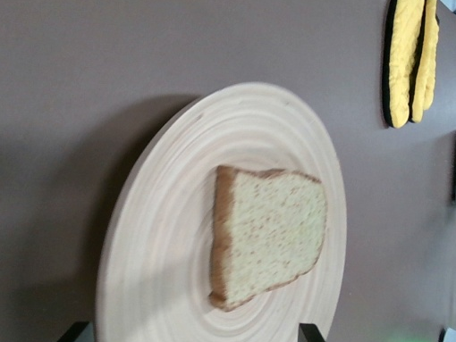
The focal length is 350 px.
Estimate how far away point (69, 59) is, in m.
0.202
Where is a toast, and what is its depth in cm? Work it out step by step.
Position in the image: (273, 231)
Edges: (264, 291), (272, 169)
Size in pixels = √((272 − 264)² + (291 − 169)²) = 122 px
Physical size ≈ 11.0 cm
Distance from the camera = focal length × physical size ÷ size in pixels = 350 × 11.0 ÷ 122 = 31.6 cm
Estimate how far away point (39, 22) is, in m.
0.189
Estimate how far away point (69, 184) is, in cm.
20.8
